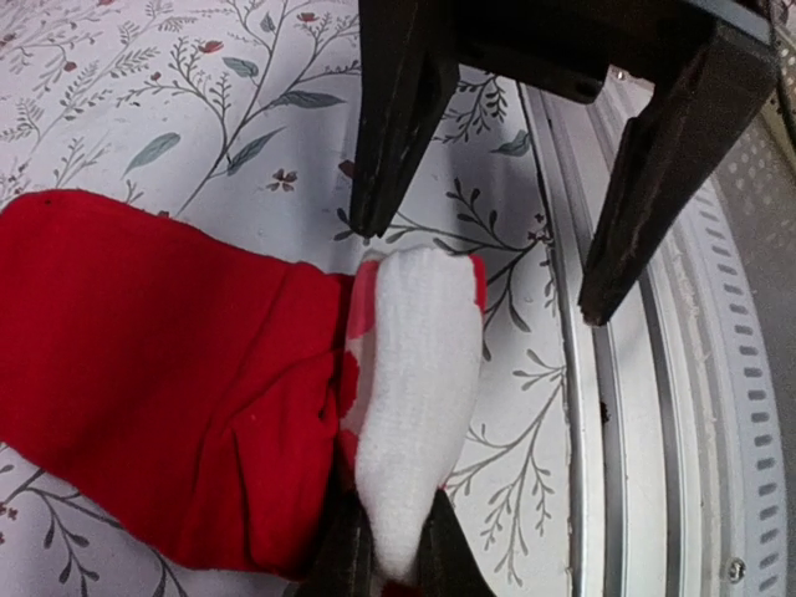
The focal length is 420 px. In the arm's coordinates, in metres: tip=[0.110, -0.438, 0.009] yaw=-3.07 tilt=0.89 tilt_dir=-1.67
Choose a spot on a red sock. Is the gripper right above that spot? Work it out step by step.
Red sock: pixel (169, 355)
Spot straight below the gripper: (386, 503)
Offset right in the picture ≈ -0.060 m
Offset up in the picture ≈ 0.034 m
Picture right, in the arm's axes = (cos(yaw), sin(yaw)) = (cos(-3.07), sin(-3.07)) = (-0.997, -0.072)
Picture up, in the arm's axes = (-sin(yaw), cos(yaw)) = (0.072, -0.997)
Move = offset right × picture right + offset up × picture up = -0.060 × (-0.997, -0.072) + 0.034 × (0.072, -0.997) = (0.062, -0.030) m
New position = tip + move = (0.110, -0.438) + (0.062, -0.030) = (0.172, -0.468) m
Length of the move = √(0.062² + (-0.030)²) = 0.069 m
Lined up (within 0.02 m)? 0.069 ≥ 0.02, so no
